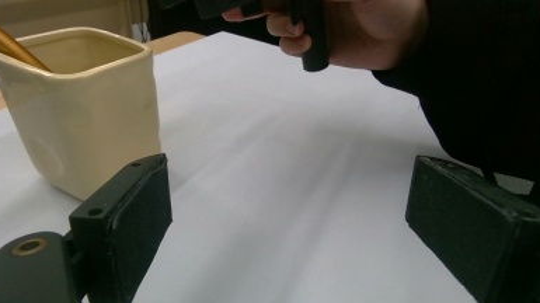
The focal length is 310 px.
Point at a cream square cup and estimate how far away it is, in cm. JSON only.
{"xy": [83, 110], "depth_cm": 19.3}
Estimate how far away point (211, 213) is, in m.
0.26
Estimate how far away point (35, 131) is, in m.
0.21
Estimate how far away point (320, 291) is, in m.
0.21
